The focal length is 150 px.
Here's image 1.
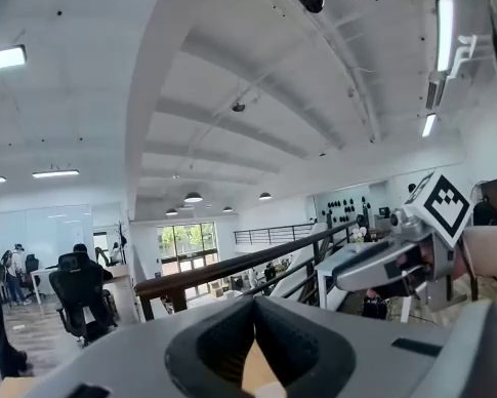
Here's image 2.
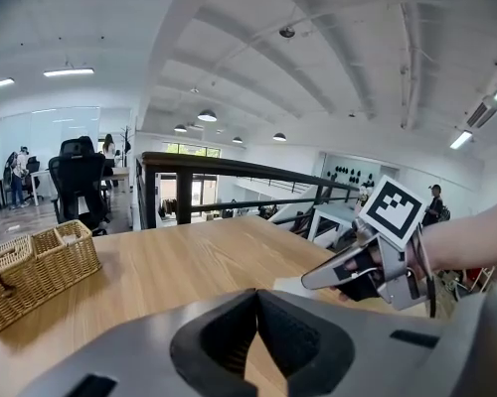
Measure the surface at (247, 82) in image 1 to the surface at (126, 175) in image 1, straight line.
2.56 m
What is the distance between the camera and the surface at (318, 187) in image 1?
5.64 m
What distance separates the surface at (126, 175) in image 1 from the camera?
2.03 m
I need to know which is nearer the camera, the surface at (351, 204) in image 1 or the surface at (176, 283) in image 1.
the surface at (176, 283) in image 1
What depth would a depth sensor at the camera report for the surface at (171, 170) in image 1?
5.33 m
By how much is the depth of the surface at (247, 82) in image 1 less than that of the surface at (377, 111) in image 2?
1.03 m
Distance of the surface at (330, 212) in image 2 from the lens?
1.33 m
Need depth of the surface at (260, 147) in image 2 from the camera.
7.26 m
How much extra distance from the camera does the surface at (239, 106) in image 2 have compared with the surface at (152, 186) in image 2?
5.07 m
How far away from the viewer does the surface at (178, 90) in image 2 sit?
4.39 m
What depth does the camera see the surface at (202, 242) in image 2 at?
0.46 m
